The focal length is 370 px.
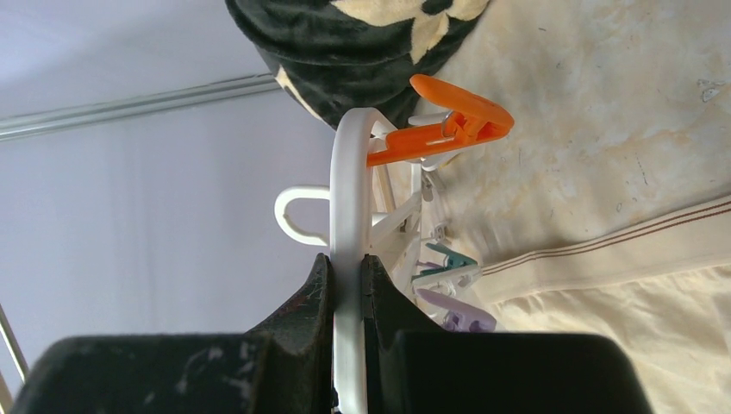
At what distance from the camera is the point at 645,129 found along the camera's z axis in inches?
8.79

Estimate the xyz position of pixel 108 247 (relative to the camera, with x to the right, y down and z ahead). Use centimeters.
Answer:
(-50.9, 7.4, 72.9)

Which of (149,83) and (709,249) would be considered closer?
(709,249)

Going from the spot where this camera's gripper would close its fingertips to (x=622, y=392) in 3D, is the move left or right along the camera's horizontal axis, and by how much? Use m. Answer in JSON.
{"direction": "right", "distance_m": 0.026}

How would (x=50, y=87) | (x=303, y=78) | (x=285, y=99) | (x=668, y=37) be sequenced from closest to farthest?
(x=668, y=37)
(x=303, y=78)
(x=50, y=87)
(x=285, y=99)

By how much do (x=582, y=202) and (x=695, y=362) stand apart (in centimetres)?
11.8

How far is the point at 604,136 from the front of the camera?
9.81 inches

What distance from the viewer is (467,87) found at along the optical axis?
36.8 cm

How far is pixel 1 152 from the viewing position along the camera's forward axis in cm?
72.3

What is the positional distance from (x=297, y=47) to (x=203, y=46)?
516 millimetres

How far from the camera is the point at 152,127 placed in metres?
0.799

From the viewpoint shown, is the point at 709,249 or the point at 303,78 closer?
the point at 709,249

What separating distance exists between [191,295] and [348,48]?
0.627 meters

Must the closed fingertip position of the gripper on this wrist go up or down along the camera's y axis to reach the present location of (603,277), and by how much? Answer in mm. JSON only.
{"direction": "down", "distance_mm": 31}

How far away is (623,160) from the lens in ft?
0.790

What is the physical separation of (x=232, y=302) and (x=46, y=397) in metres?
0.786

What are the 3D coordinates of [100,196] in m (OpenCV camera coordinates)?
(-0.537, -0.027, 0.746)

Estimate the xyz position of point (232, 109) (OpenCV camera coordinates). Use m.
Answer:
(-0.305, -0.229, 0.849)

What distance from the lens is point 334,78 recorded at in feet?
1.101

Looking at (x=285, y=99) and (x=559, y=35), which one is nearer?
(x=559, y=35)

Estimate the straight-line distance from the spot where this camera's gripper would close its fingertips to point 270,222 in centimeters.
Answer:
69.1

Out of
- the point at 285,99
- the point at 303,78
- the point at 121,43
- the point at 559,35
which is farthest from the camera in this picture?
the point at 285,99

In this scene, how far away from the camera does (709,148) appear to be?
0.196 metres

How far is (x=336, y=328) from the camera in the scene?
78mm

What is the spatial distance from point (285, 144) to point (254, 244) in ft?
0.784

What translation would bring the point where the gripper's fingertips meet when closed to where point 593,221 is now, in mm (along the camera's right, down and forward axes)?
(173, -12, 126)

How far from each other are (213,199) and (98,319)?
30.8 centimetres
